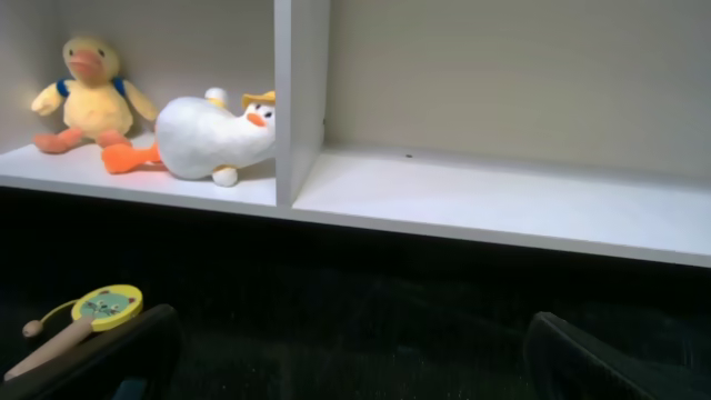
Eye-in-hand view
(1) I'd like the distance from the camera to the spot at pixel x=656, y=196. No need to be exact.
Solution: 395 millimeters
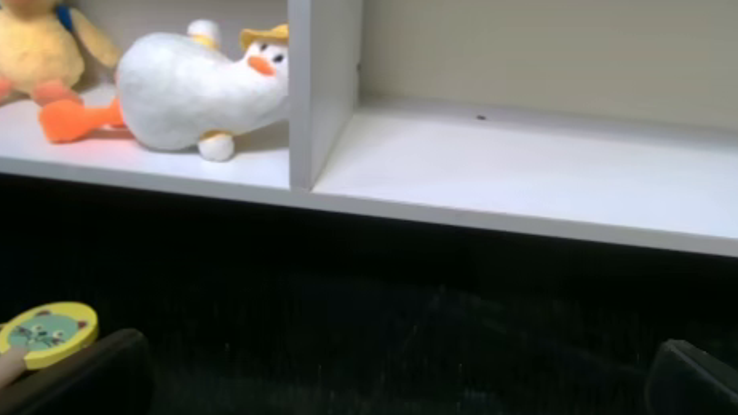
(2) I'd like the distance from the camera to the spot at pixel x=601, y=281. No need to be exact.
Solution: 397 millimeters
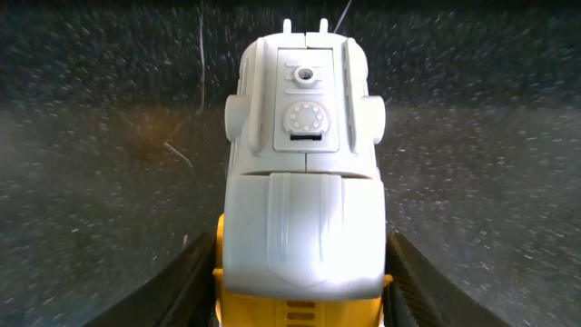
(3) I'd like the distance from the camera to the spot at pixel x=252, y=309. No need to be exact.
Solution: 76 millimeters
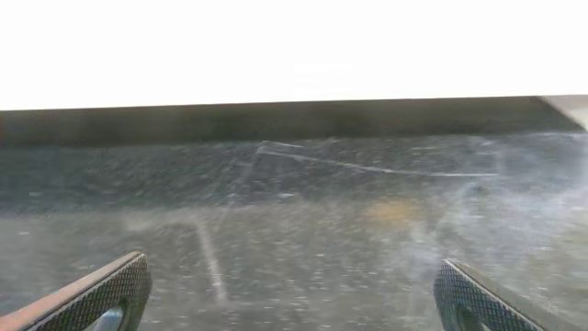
(4) I'd like the distance from the camera to the spot at pixel x=246, y=241. No need to be exact.
Solution: 272 millimeters
